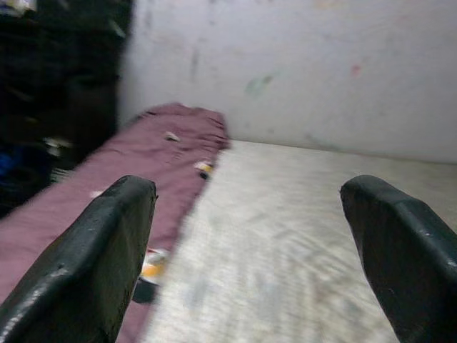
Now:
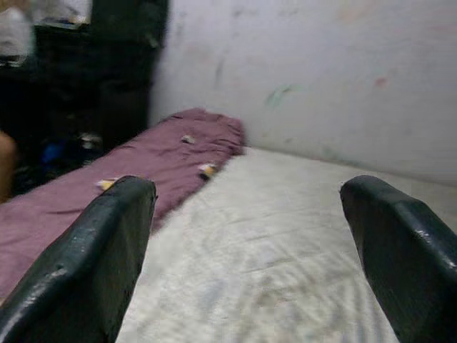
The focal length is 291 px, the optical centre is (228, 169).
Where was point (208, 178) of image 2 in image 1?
[207, 176]
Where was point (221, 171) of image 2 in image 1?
[216, 167]
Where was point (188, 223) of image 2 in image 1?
[208, 228]
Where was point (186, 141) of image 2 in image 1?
[171, 138]
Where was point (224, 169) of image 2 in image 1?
[218, 165]
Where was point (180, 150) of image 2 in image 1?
[169, 149]
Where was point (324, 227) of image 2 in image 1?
[337, 214]
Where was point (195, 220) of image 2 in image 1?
[213, 224]
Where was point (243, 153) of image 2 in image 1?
[231, 146]
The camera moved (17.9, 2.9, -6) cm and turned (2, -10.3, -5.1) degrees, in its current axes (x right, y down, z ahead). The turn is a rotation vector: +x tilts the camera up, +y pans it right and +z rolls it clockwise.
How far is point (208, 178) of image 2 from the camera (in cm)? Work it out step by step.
In image 1: (207, 176)
Lens distortion: small
With the camera's turn undone = (207, 176) rotated by (-2, 10.3, 5.1) degrees = (258, 187)
Parallax in x = 258 - 208 = 50 px
Pixels from centre = 258 - 228 = 30 px
Depth = (focal length * move right - pixels from centre * move ahead) / parallax = (291 * 17.9 - 30 * (-6)) / 50 = (5208.9 - (-180)) / 50 = 5388.9 / 50 = 107.8 cm
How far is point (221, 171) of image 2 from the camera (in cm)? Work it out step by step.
In image 1: (216, 167)
Lens distortion: small
With the camera's turn undone = (216, 167) rotated by (-2, 10.3, 5.1) degrees = (268, 178)
Parallax in x = 268 - 221 = 47 px
Pixels from centre = 268 - 228 = 40 px
Depth = (focal length * move right - pixels from centre * move ahead) / parallax = (291 * 17.9 - 40 * (-6)) / 47 = (5208.9 - (-240)) / 47 = 5448.9 / 47 = 115.9 cm
